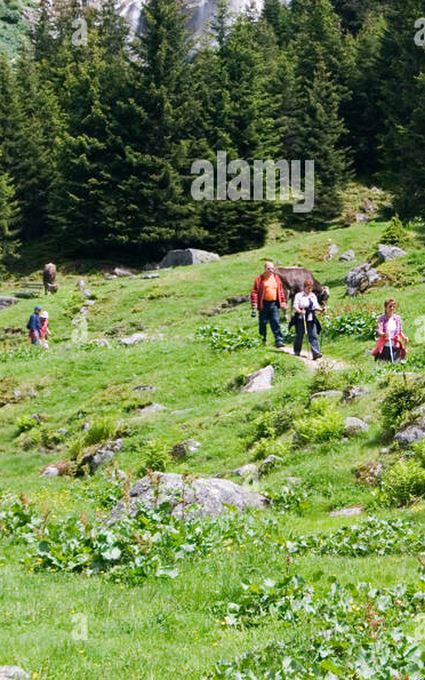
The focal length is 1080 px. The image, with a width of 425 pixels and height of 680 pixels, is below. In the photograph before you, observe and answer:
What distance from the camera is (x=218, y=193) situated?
198 feet

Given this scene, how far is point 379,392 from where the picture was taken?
21.8 meters

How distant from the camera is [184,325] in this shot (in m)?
37.7

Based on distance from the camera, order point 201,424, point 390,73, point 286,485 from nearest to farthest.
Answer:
1. point 286,485
2. point 201,424
3. point 390,73

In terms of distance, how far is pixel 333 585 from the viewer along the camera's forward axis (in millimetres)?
13273

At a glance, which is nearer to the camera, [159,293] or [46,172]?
[159,293]

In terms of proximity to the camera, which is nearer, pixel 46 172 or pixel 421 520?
pixel 421 520

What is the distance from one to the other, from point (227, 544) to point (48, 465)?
29.0 ft

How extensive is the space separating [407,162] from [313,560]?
35.5 meters

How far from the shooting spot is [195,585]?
1439cm

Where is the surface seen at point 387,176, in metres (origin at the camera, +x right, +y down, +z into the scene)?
(8.65, -8.05, 52.34)

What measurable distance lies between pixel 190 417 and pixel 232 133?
44.3 metres

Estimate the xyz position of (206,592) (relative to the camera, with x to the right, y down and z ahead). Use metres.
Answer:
(-0.07, 3.19, 14.10)

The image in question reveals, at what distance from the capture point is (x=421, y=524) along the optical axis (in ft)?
50.7

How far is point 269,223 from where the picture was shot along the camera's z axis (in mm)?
61560

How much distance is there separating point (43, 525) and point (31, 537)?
32 cm

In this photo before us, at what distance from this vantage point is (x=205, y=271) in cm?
4757

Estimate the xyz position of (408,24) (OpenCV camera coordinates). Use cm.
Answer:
(1000, -1609, 5345)

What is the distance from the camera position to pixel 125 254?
6148 cm

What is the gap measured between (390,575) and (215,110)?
182ft

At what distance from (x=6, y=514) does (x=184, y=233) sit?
41.3m

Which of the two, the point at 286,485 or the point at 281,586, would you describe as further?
the point at 286,485

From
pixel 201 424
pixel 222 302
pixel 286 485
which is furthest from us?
pixel 222 302
